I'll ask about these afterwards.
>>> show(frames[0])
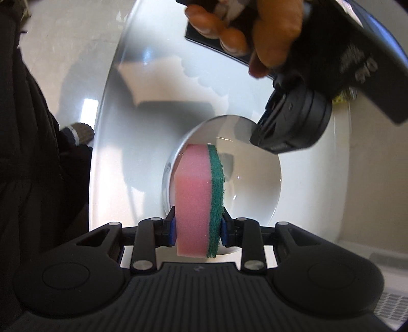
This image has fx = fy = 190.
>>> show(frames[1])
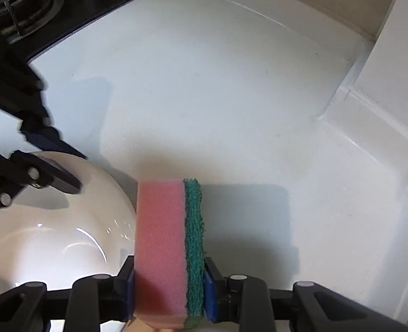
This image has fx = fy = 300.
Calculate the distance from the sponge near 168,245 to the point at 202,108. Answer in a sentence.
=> From the sponge near 168,245 to the point at 202,108 it is 0.23 m.
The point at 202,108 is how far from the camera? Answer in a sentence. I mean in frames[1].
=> Relative to the camera, the point at 202,108 sits at a depth of 0.33 m.
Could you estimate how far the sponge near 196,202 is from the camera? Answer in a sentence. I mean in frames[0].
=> The sponge near 196,202 appears at a camera distance of 0.11 m.
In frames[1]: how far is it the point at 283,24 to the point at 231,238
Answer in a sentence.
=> The vector from the point at 283,24 to the point at 231,238 has a length of 0.35 m.
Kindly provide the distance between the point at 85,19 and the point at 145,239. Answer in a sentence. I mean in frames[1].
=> distance from the point at 85,19 to the point at 145,239 is roughly 0.41 m
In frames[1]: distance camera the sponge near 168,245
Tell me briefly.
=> The sponge near 168,245 sits 0.12 m from the camera.
